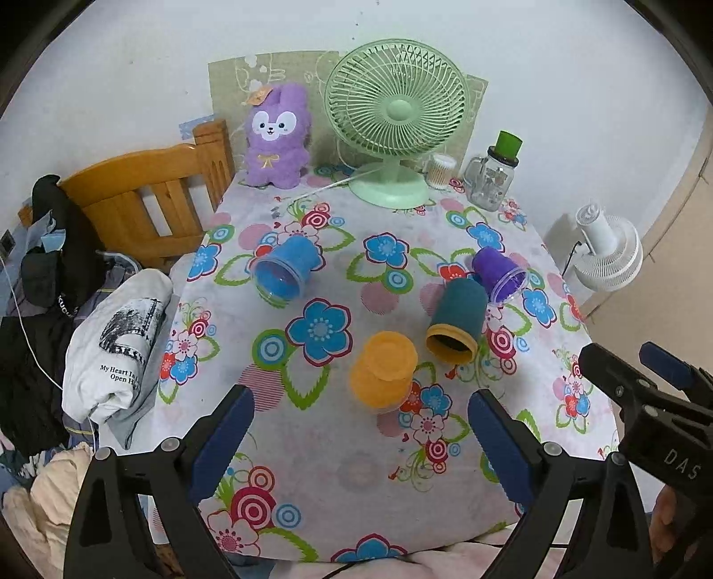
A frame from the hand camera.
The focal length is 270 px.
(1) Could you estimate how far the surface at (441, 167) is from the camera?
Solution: 52.9 cm.
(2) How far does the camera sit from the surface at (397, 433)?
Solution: 28.7 cm.
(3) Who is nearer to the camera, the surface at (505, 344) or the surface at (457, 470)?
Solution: The surface at (457, 470).
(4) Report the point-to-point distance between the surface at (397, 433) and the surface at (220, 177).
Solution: 62.3 cm.
